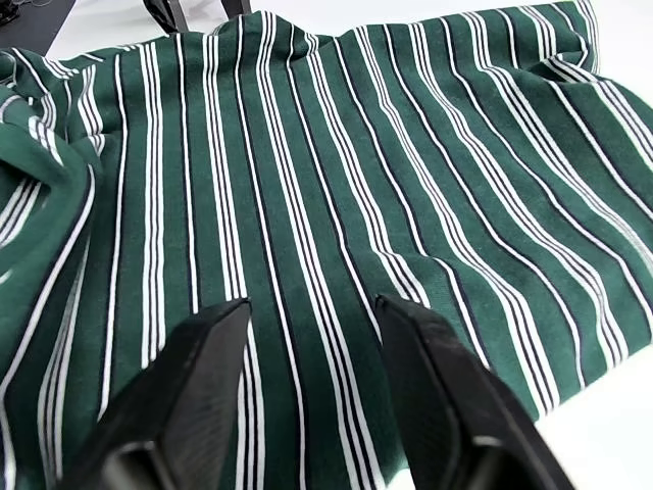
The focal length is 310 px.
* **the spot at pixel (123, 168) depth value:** 18 cm.
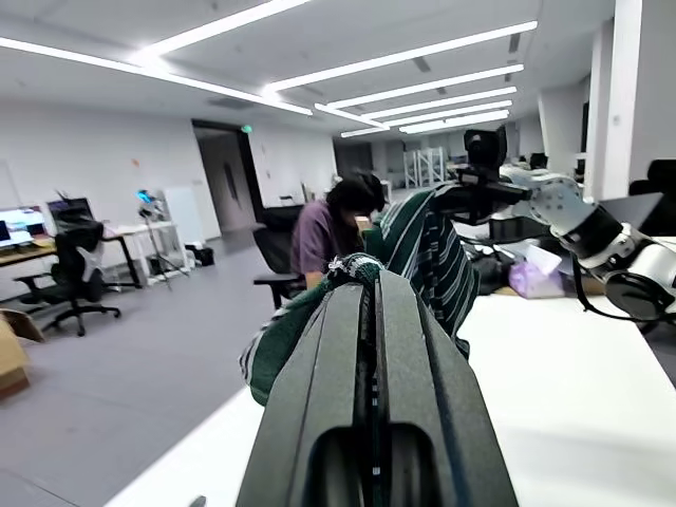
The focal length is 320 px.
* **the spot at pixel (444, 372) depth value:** 6 cm.
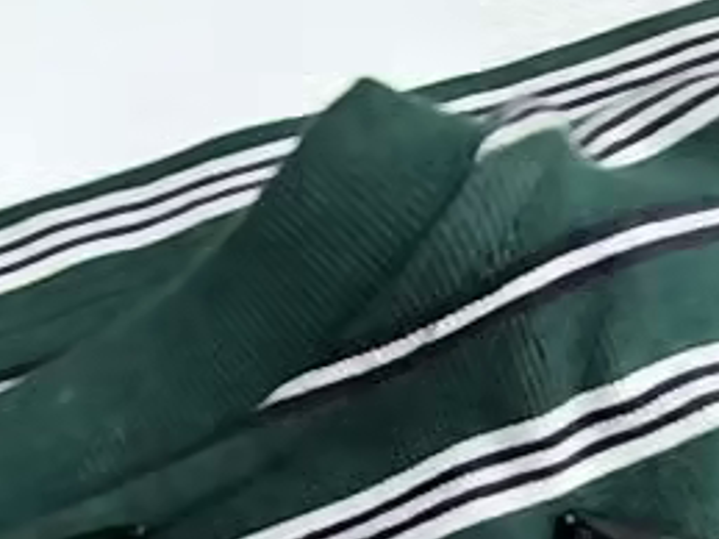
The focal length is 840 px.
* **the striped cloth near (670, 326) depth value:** 10 cm.
